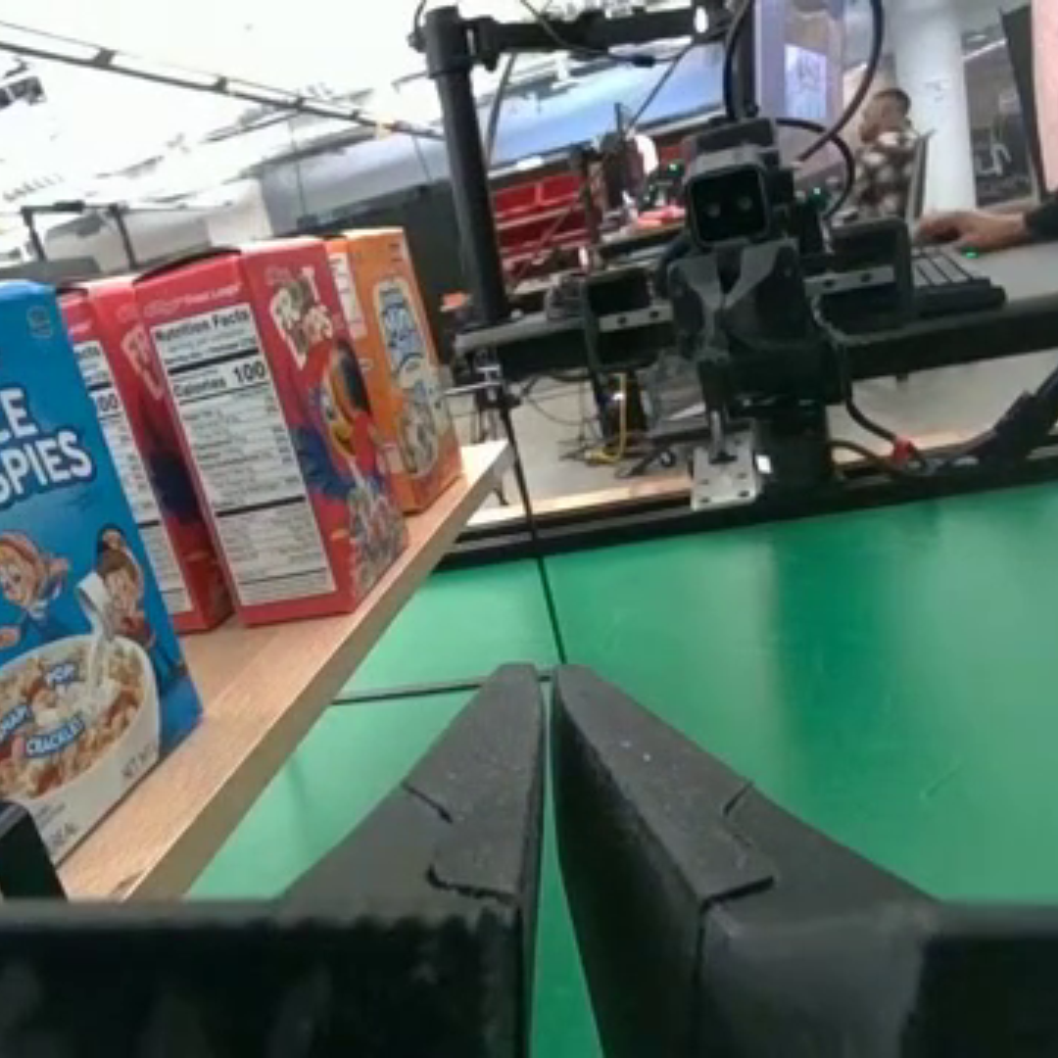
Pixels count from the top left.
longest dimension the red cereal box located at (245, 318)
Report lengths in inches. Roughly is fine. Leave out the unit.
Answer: 5
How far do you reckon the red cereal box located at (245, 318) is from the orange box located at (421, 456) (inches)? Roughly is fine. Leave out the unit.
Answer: 6
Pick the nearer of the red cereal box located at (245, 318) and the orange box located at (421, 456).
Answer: red cereal box
